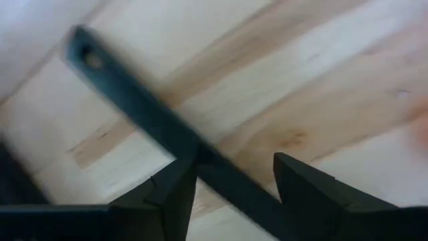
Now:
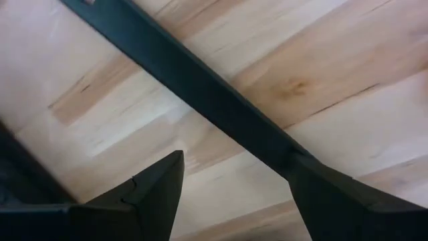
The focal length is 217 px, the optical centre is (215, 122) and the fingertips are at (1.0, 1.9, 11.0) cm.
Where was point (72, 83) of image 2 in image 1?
[93, 130]
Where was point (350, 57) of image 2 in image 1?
[341, 110]
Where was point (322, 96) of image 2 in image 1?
[319, 144]
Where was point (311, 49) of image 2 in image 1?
[306, 104]
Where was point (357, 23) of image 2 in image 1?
[346, 82]
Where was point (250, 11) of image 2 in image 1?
[248, 74]
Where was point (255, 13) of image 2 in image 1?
[253, 76]
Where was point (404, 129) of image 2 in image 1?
[400, 175]
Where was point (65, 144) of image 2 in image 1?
[79, 186]
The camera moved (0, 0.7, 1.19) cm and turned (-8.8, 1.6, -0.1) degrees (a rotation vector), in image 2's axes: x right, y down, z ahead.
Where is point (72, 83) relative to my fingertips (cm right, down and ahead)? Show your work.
In image 1: (93, 130)
Lens distortion: small, but the point shifts too little to triangulate reliably
Depth ~ 12.9 cm
Right of the camera = (x - centre x) * depth / focal length = (72 - 215) * 12.9 / 217 = -8.5 cm
Down from the camera = (y - centre y) * depth / focal length = (83 - 122) * 12.9 / 217 = -2.3 cm
Offset = (right, down, depth) - fingertips = (-8.5, -2.3, 12.9) - (1.0, 1.9, 11.0) = (-9.5, -4.2, 1.9) cm
Would closing now pinch that exact spot? no
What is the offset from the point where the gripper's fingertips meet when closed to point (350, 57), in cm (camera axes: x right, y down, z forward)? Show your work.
In image 1: (341, 110)
Lens distortion: small
With the camera's turn undone = (341, 110) rotated by (8.8, -1.6, 0.1) degrees = (336, 77)
Disparity in y = 77 - 57 = 20 px
Pixels from centre = 77 - 122 = -45 px
Depth = (focal length * move down - pixels from centre * move ahead) / disparity = (217 * 0.7 - (-45) * 1.19) / 20 = (151.9 - (-53.55)) / 20 = 205.45 / 20 = 10.3 cm
Right of the camera = (x - centre x) * depth / focal length = (350 - 215) * 10.3 / 217 = 6.4 cm
Down from the camera = (y - centre y) * depth / focal length = (57 - 122) * 10.3 / 217 = -3.1 cm
Offset = (right, down, depth) - fingertips = (6.4, -3.1, 10.3) - (1.0, 1.9, 11.0) = (5.4, -5.0, -0.7) cm
Would closing now pinch that exact spot? no
